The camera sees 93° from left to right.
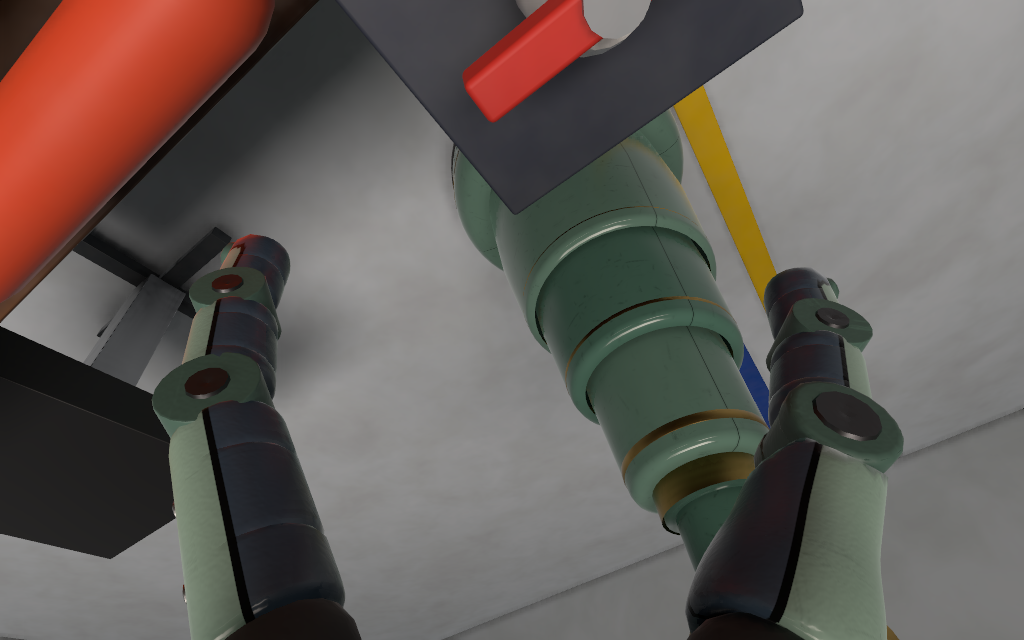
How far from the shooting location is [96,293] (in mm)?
1170

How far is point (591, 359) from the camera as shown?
59.6 cm

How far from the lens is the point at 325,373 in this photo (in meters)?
1.46

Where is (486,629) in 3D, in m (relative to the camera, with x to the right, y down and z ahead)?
(-0.165, 2.002, 3.167)

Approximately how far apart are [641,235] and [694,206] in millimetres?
684

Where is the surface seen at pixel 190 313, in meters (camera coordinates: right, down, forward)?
(-0.779, -0.016, 1.187)

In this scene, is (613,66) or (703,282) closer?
(613,66)

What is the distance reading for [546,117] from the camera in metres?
0.20

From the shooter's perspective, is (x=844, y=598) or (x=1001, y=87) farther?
(x=1001, y=87)

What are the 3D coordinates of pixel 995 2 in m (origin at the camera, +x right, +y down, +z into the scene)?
(1.002, -0.658, 1.015)

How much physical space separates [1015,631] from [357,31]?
3.01m

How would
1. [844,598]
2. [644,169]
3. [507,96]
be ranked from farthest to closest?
[644,169] → [507,96] → [844,598]

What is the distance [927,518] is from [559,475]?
67.90 inches

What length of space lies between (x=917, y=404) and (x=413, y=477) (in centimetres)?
214.0

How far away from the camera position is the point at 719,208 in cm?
125.6

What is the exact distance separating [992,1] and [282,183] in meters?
1.53

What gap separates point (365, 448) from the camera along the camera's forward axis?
5.704ft

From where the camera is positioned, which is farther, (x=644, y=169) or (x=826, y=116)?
(x=826, y=116)

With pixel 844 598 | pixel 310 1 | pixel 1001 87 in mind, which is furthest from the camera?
pixel 1001 87

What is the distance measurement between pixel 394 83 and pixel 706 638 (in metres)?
1.06

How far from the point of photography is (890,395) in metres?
2.01

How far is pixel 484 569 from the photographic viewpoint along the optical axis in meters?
2.62

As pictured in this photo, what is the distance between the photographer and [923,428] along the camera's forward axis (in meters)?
2.25
